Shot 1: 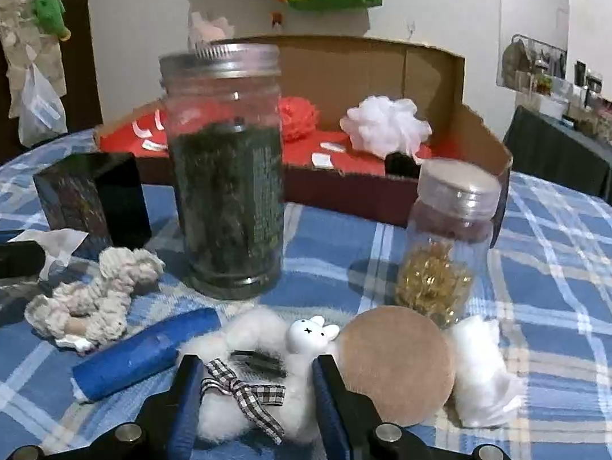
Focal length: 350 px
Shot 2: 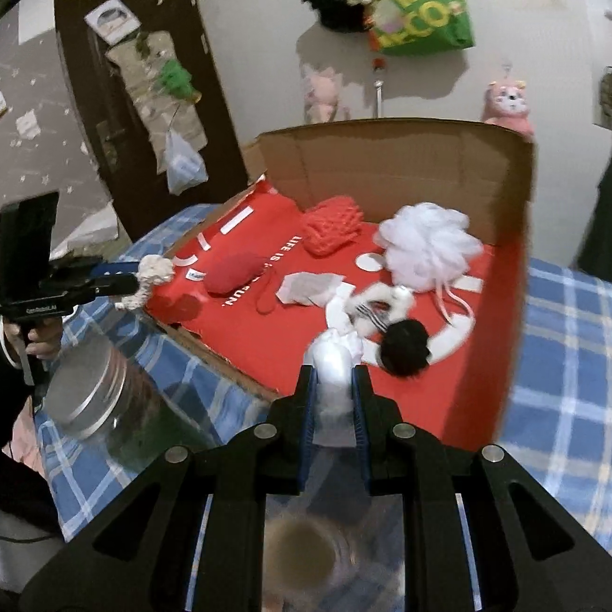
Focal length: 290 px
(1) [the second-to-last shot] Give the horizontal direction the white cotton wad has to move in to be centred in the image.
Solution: left
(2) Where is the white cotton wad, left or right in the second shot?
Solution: left
